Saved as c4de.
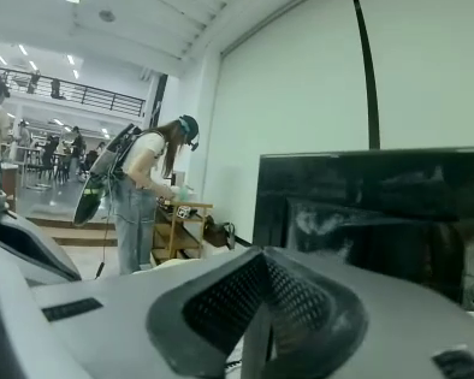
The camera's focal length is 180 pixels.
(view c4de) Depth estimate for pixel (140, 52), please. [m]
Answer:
approx. 2.19 m
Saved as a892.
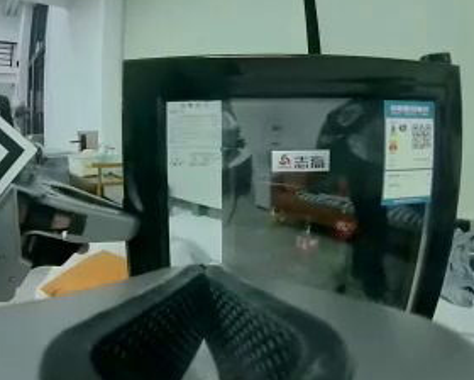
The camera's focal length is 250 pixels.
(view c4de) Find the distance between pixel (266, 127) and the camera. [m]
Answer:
approx. 1.32 m
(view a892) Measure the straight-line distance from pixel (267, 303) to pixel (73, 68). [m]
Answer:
approx. 3.05 m
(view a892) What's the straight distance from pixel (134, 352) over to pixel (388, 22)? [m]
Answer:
approx. 1.26 m
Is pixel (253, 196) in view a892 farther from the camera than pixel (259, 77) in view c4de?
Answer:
no
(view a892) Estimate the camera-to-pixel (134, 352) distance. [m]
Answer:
approx. 0.08 m
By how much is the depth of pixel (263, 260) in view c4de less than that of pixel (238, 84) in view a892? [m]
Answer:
0.10 m
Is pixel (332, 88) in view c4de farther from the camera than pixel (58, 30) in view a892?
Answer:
no
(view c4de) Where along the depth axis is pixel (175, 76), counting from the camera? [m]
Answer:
approx. 2.62 m
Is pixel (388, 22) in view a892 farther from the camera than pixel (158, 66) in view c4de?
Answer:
no
